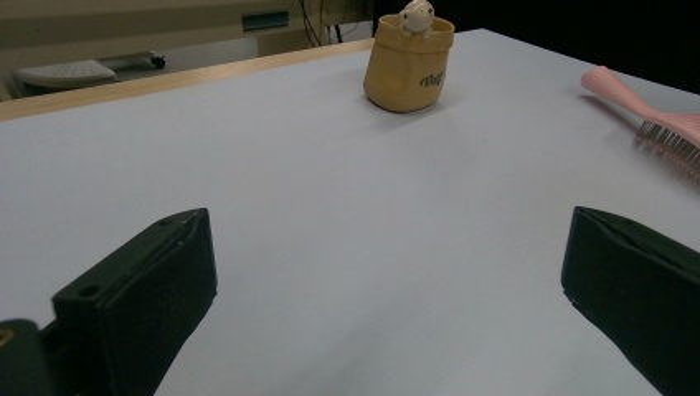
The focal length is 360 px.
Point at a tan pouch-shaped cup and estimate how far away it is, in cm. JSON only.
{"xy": [406, 68], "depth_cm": 33.2}
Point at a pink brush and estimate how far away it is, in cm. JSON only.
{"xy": [669, 129], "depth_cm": 33.1}
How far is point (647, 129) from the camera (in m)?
0.358
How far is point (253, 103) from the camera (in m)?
0.355
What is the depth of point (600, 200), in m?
0.275
